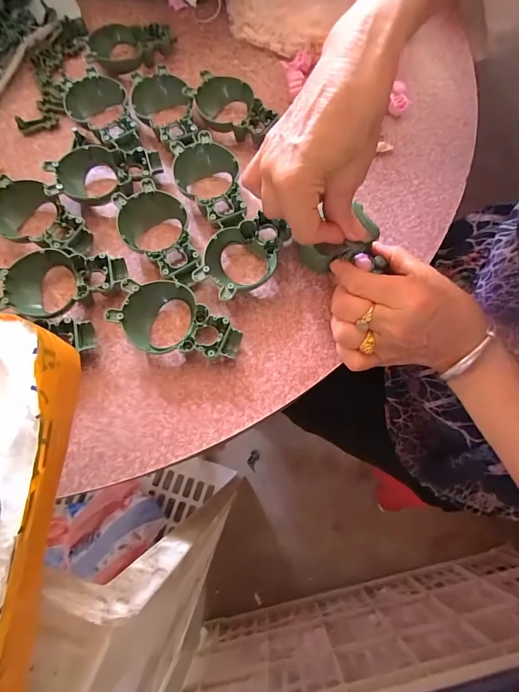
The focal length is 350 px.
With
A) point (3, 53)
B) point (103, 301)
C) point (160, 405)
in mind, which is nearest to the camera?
point (160, 405)

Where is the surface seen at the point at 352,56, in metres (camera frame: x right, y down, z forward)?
(0.053, -0.164, 0.200)

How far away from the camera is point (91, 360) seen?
0.29 m

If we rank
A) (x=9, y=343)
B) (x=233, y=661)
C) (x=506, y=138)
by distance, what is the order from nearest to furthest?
(x=9, y=343) → (x=506, y=138) → (x=233, y=661)

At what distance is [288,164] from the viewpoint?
0.714 feet

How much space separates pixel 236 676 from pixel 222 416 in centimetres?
64.8

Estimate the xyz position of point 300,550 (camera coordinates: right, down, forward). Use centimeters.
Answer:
(10.9, 54.9, 94.1)

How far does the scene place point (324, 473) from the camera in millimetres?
1015

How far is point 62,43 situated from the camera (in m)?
0.40

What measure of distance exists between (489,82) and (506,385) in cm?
41.4

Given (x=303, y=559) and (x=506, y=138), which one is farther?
(x=303, y=559)

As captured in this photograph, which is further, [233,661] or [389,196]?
[233,661]

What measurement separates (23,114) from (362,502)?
1.06 metres

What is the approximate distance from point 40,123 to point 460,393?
486mm

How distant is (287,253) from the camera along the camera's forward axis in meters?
0.32

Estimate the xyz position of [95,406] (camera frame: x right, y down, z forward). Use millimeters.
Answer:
(-130, 48, 278)

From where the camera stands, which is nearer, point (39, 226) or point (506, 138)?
point (39, 226)

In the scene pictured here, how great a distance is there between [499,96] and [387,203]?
279mm

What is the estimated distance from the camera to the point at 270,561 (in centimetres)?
92.8

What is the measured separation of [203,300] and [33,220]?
186 mm

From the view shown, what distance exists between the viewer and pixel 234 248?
320 millimetres

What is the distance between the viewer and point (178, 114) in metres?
0.38

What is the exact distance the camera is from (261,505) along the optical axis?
992 mm
